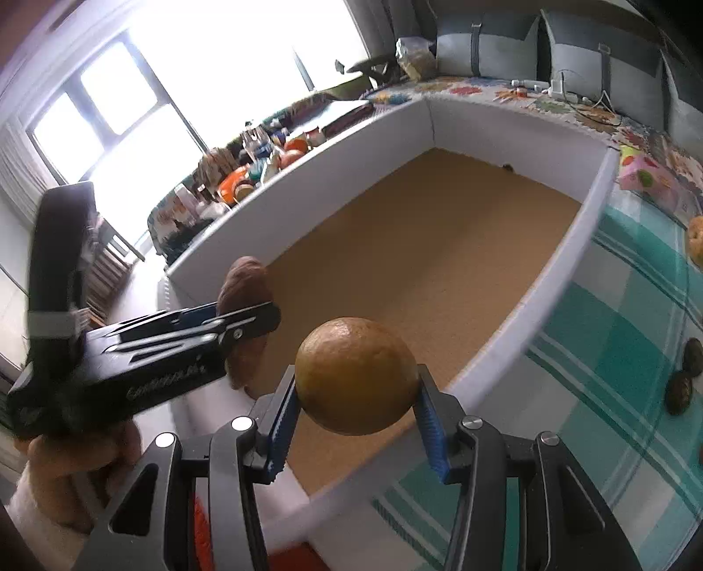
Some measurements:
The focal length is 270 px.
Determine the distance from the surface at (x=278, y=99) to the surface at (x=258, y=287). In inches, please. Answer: 119.4 in
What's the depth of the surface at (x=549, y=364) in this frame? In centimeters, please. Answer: 16.9 cm
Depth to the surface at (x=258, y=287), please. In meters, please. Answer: 0.174 m
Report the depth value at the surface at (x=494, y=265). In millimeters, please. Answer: 236 mm
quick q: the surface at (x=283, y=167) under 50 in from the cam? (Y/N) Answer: Y
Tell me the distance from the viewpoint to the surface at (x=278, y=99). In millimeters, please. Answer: 2328 mm
